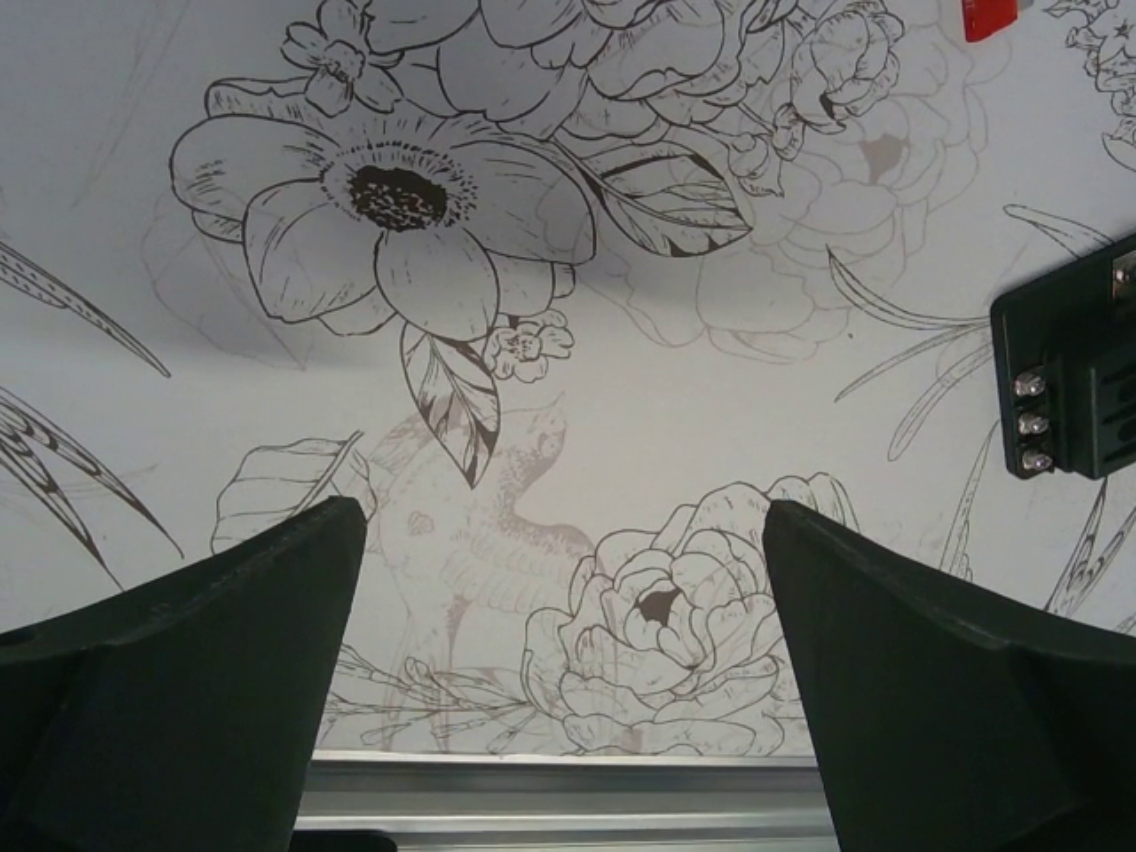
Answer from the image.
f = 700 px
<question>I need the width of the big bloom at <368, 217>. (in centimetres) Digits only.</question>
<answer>5.7</answer>
